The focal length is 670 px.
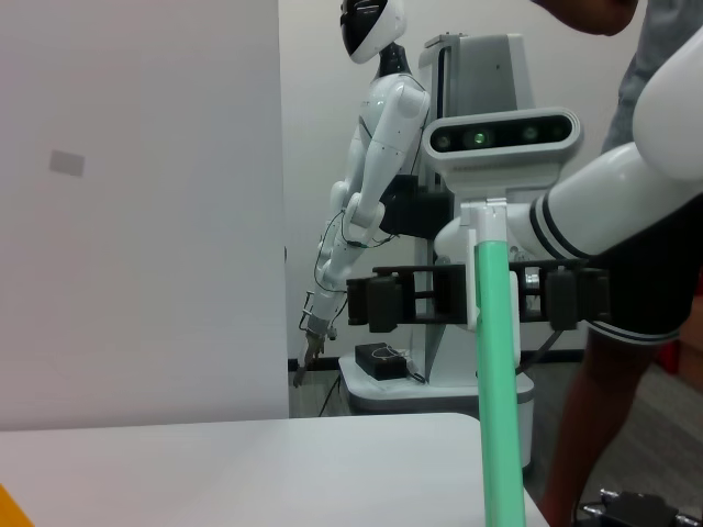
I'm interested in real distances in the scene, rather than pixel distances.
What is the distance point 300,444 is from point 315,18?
6.369 ft

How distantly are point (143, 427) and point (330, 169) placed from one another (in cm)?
181.6

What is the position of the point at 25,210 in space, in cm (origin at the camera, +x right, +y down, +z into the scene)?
(-29.5, -5.2, 62.7)

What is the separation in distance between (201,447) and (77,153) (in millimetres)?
295

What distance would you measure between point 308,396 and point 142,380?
1.781 m

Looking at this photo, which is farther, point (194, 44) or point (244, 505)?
point (194, 44)

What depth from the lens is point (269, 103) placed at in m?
0.638

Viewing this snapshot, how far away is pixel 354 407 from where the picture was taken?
1.991 metres

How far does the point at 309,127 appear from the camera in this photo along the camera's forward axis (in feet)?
7.759

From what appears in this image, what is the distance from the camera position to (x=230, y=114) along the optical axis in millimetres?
635

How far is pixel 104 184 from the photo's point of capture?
2.074 feet

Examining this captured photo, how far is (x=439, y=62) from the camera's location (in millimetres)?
1857

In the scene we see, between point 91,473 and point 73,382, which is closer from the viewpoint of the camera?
point 91,473

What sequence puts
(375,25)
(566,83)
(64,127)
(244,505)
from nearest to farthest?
(244,505)
(64,127)
(375,25)
(566,83)

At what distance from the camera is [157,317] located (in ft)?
2.186

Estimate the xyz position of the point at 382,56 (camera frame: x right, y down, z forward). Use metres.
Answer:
(0.109, -0.593, 1.897)

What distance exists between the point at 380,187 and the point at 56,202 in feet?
3.967

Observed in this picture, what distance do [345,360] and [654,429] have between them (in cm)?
107.3

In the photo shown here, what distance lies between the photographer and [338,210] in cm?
192.7

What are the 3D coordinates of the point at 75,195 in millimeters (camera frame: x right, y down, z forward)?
(-251, -66, 630)

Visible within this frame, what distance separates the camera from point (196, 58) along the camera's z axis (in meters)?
0.620

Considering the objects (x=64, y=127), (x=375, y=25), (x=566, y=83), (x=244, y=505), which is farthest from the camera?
(x=566, y=83)

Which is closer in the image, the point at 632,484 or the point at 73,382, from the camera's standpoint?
the point at 73,382
